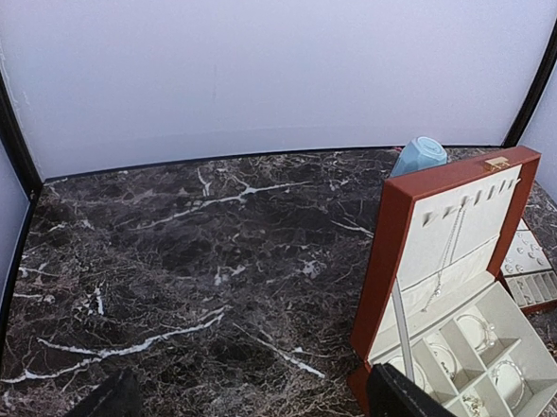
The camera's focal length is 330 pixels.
Along the gripper's pointing direction, how far is the fingertip plane from the box seen at (437, 317)? Give it in millimetres. A rough figure will do.

162 millimetres

If the gripper were to line up with the box seen at (437, 317), would it shift left or right?

right

Along the tool's pointing axis, how far past the tip is the lid seen at (449, 217)? Give it in millimetres. A rough figure will do.

154 millimetres

What lateral offset separates the lid seen at (449, 217) from the gripper's fingertips? Give it in millimetres. A rough figure will do.

right by 167 millimetres

